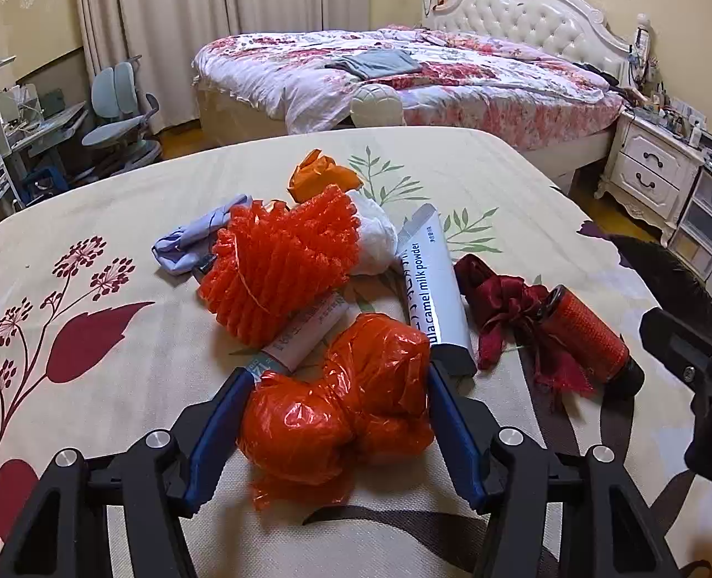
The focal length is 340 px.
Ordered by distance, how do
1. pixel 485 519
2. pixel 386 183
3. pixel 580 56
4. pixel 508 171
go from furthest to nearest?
pixel 580 56 → pixel 508 171 → pixel 386 183 → pixel 485 519

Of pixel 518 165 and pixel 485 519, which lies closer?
pixel 485 519

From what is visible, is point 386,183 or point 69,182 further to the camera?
point 69,182

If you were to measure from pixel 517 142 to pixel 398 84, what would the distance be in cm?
45.9

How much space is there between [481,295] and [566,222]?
0.152m

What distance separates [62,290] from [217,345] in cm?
15.7

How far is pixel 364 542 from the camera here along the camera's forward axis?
9.6 centimetres

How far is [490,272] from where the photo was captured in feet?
0.530

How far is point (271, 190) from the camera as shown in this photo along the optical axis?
0.262m

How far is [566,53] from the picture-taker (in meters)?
1.452

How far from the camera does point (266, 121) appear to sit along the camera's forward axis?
76.0 cm

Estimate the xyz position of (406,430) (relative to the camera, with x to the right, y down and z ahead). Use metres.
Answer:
(0.017, 0.046, 0.104)

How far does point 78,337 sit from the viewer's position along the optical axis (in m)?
0.155

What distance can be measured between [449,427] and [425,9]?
3254mm

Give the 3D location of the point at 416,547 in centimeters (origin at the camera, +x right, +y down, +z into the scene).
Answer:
(2.3, 9.2, 9.4)

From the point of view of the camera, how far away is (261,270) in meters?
0.123

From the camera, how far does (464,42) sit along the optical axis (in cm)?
143.4

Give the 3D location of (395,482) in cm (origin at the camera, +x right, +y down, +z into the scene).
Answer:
(1.6, 7.3, 11.2)

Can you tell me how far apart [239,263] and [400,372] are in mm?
73

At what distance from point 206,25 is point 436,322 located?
2873 mm

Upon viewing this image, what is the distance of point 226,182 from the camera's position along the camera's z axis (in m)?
0.279

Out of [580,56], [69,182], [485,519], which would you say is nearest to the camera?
[485,519]

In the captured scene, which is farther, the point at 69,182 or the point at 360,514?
the point at 69,182
